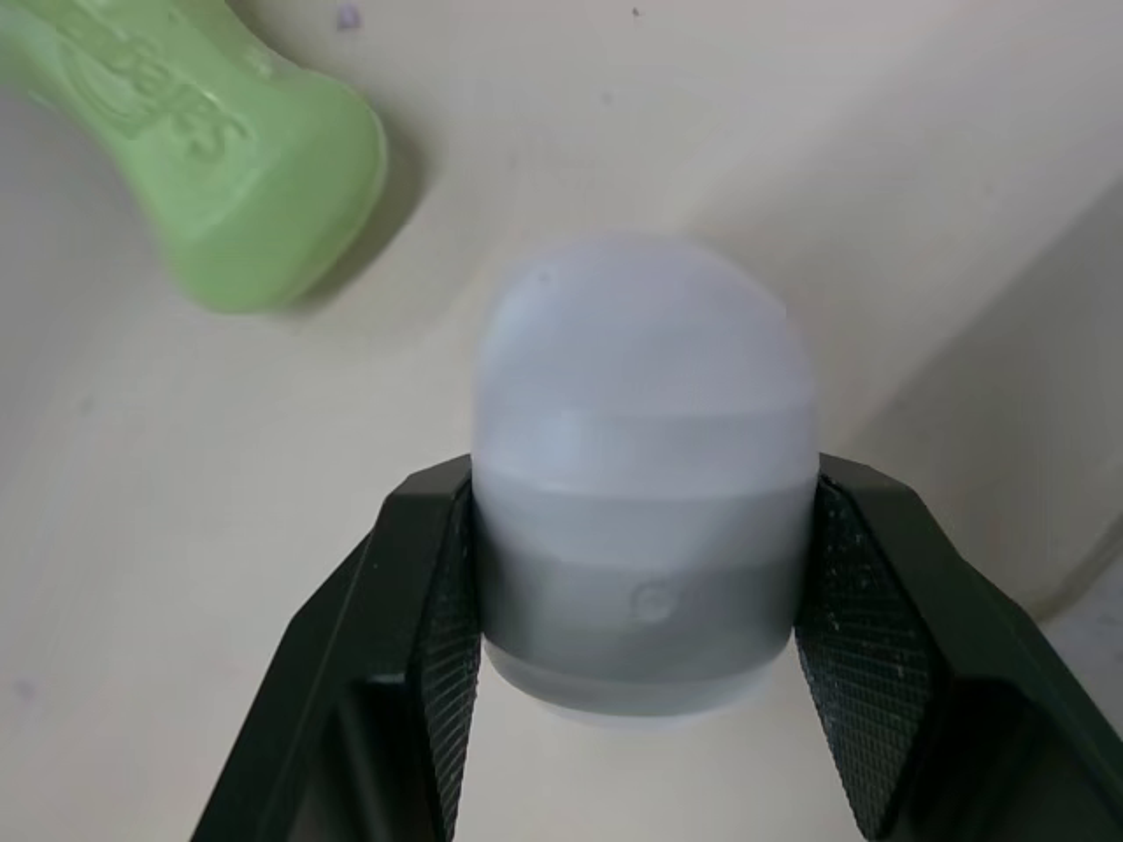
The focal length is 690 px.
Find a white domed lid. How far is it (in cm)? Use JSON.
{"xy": [639, 423], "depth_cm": 7.3}
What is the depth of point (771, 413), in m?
0.077
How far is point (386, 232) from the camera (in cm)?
12.8
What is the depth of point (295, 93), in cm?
12.1
